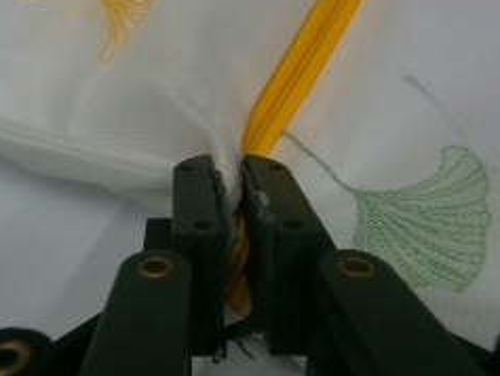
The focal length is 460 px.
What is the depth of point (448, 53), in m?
0.15
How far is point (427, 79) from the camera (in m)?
0.15
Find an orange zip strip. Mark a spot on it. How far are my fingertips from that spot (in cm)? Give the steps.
Where the fingertips would meet: at (229, 193), depth ≈ 11.4 cm
Orange zip strip: at (300, 58), depth ≈ 14.1 cm
Ahead = object depth - fingertip depth = 14.1 - 11.4 = 2.7 cm
Right of the fingertips ≈ 2.4 cm
Down from the fingertips ≈ -4.0 cm
Straight-line distance = √(ahead² + right² + down²) = √(2.7² + 2.4² + (-4.0)²) = 5.4 cm
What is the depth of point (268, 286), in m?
0.08
